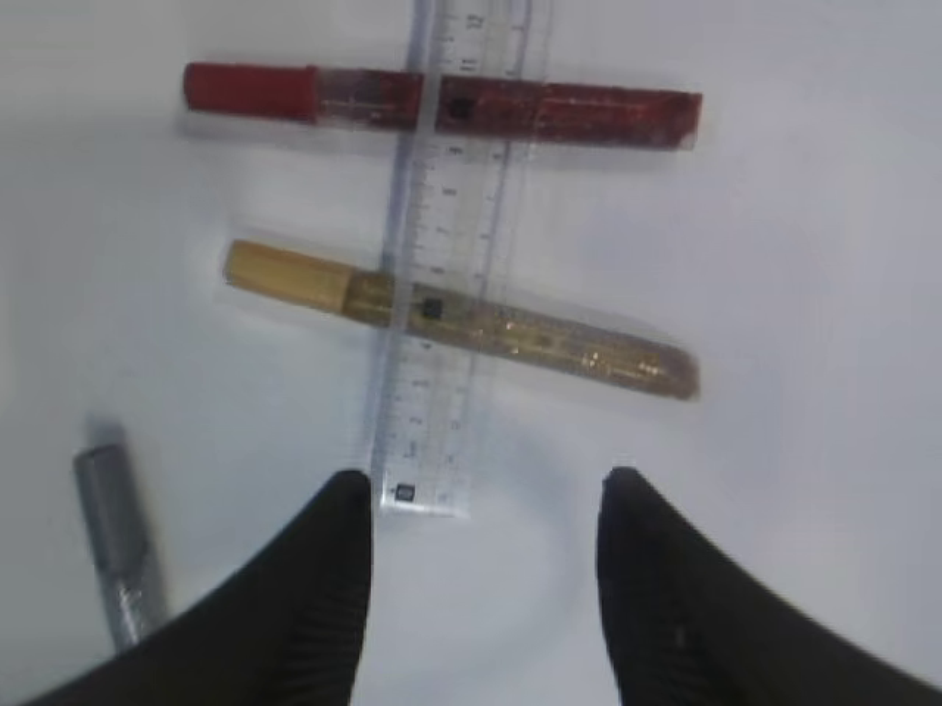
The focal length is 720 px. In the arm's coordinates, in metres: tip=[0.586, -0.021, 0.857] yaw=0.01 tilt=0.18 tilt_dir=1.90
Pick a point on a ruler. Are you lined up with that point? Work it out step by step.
Ruler: pixel (451, 264)
Where the gripper would land: (499, 379)
Offset right in the image ≈ -0.014 m
Offset up in the image ≈ 0.033 m
Image right, in the arm's axes = (cos(yaw), sin(yaw)) = (cos(0.01), sin(0.01)) = (1.000, 0.010)
Image up, in the arm's axes = (-sin(yaw), cos(yaw)) = (-0.010, 1.000)
Move = offset right × image right + offset up × image up = -0.014 × (1.000, 0.010) + 0.033 × (-0.010, 1.000) = (-0.014, 0.033) m
Target = tip + move = (0.586, -0.021) + (-0.014, 0.033) = (0.572, 0.012) m
Distance to move = √((-0.014)² + 0.033²) = 0.036 m
Lined up (within 0.02 m)? 0.036 ≥ 0.02, so no
